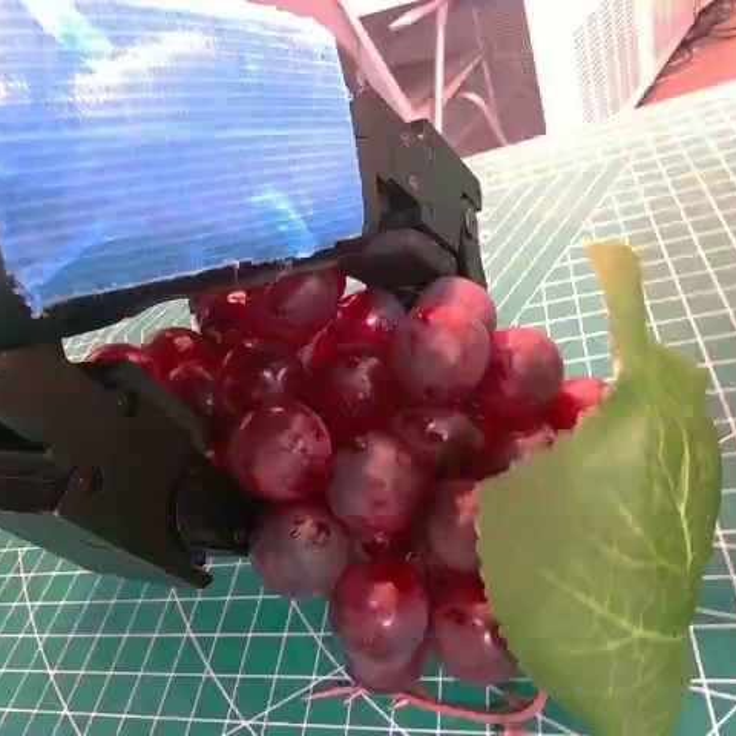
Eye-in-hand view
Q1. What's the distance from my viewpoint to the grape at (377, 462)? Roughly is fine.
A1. 11 cm.

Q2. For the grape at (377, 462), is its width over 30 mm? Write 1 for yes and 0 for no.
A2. 0

